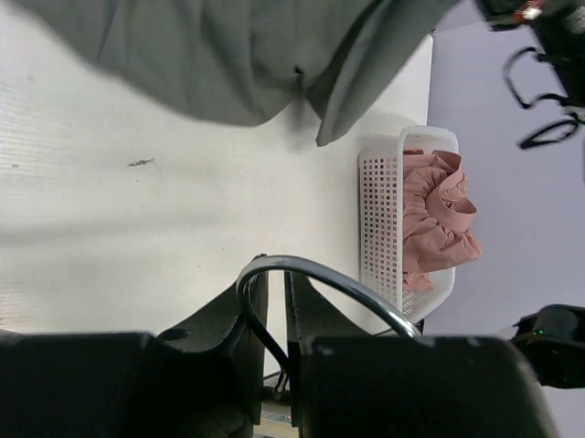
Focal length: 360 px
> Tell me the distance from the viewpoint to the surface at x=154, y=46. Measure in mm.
Looks like 379 millimetres.
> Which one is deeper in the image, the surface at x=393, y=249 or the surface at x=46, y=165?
That would be the surface at x=393, y=249.
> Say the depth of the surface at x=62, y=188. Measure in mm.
326 millimetres or so.
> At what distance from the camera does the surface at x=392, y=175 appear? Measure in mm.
Maybe 607 millimetres.
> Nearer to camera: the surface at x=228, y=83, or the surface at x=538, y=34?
Looks like the surface at x=538, y=34.
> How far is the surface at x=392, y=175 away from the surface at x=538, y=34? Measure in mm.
Straight line: 303 millimetres.
